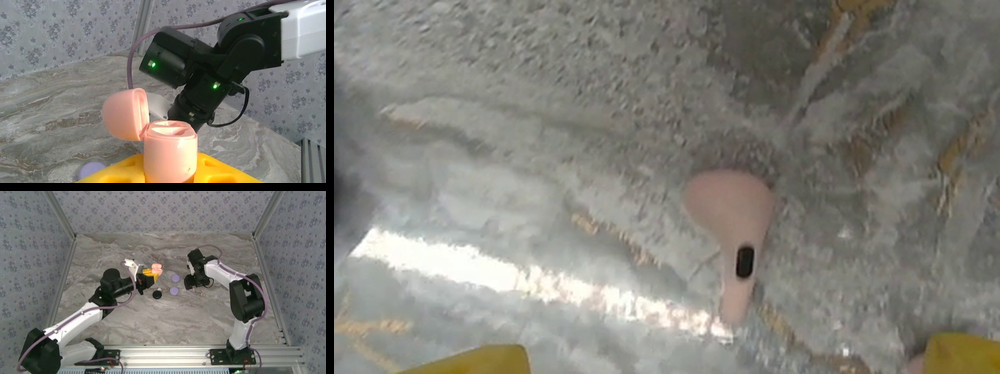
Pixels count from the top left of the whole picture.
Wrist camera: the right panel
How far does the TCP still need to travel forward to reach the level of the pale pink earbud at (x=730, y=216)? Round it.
0.03 metres

